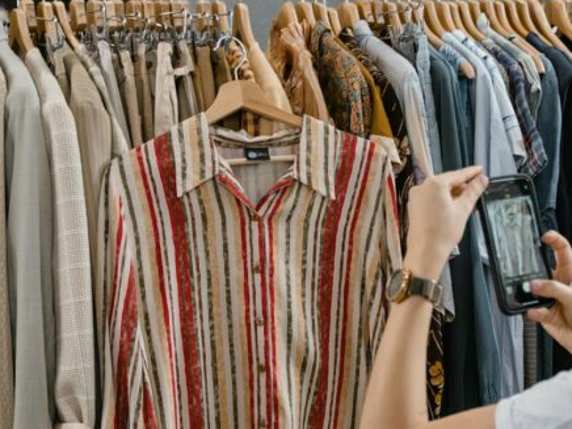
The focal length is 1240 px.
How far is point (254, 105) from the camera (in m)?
2.04
